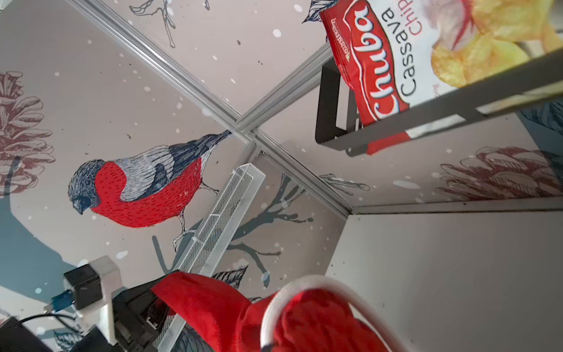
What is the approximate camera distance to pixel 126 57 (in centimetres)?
74.2

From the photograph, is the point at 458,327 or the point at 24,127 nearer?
the point at 458,327

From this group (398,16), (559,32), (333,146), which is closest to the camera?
(559,32)

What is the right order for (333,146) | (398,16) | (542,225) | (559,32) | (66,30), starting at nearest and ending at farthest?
(559,32)
(398,16)
(333,146)
(542,225)
(66,30)

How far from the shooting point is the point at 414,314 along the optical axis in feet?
1.873

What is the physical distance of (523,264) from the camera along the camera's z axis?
1.543 feet

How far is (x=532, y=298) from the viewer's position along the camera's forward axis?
1.426 feet

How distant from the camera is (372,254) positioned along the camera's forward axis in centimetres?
75.1

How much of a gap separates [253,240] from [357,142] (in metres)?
0.530

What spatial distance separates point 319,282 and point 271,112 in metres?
0.574

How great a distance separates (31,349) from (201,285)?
0.608 feet

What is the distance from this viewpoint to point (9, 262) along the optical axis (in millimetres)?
604

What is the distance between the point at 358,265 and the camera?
0.770m

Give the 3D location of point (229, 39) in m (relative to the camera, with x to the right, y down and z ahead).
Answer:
(-0.104, -0.254, 0.612)

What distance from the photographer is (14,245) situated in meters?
0.610

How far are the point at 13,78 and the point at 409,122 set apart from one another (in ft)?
2.546

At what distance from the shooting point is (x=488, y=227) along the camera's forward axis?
0.550 metres

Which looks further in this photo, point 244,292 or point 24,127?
point 244,292

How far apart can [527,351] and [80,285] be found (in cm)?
57.2

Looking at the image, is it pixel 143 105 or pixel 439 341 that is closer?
pixel 439 341

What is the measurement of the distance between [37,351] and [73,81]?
559 millimetres

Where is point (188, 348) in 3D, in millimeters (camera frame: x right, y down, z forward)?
(-230, 400, 731)

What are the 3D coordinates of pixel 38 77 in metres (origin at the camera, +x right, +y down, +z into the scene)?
(-0.521, -0.196, 0.660)
